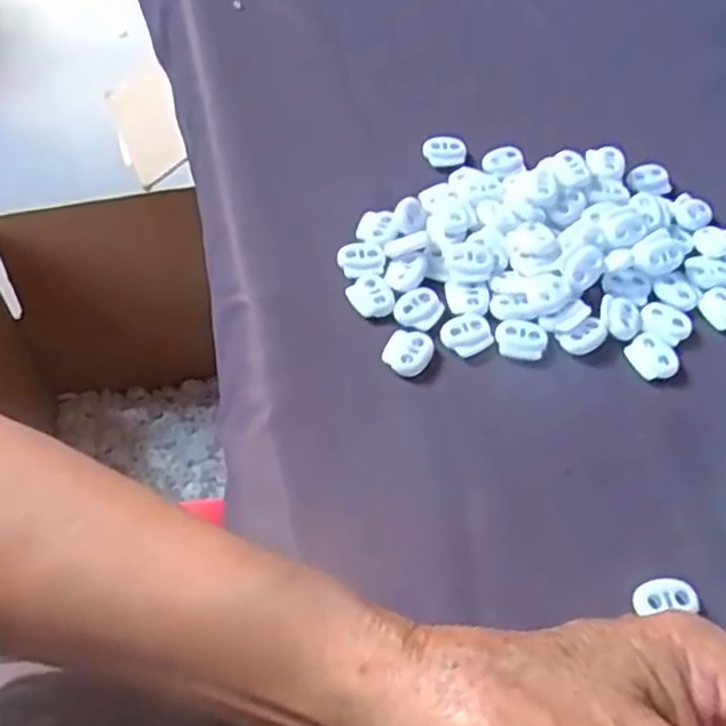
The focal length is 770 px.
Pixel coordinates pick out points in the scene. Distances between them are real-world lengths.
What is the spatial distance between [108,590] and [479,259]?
0.214 metres

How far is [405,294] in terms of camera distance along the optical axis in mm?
347

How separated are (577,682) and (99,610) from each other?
13.1 cm

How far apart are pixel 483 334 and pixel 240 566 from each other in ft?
0.533

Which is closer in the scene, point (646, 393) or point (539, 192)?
point (646, 393)

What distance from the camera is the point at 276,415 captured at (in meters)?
0.316

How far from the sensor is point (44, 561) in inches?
8.97

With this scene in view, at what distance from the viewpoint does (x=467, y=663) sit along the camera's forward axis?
188 mm

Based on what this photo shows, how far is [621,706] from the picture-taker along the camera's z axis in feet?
0.581

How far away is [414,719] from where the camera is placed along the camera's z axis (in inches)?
7.22

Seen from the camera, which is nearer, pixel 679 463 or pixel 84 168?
pixel 679 463

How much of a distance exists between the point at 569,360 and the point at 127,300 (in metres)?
0.555

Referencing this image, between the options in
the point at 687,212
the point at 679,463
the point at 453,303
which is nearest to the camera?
the point at 679,463

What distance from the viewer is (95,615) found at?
0.724ft

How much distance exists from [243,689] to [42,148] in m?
1.475

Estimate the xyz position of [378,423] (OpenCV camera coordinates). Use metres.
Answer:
(0.006, 0.025, 0.312)

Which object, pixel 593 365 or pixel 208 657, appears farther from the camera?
pixel 593 365

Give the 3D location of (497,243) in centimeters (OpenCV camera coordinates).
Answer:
(6.2, -5.6, 35.8)

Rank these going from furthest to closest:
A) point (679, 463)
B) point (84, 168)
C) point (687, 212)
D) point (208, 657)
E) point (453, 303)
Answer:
1. point (84, 168)
2. point (687, 212)
3. point (453, 303)
4. point (679, 463)
5. point (208, 657)

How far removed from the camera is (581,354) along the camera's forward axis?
0.335m

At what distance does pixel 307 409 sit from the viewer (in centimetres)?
31.7

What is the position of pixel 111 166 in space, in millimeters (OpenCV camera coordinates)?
(-495, -387, 1516)

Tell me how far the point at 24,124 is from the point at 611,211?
1348mm
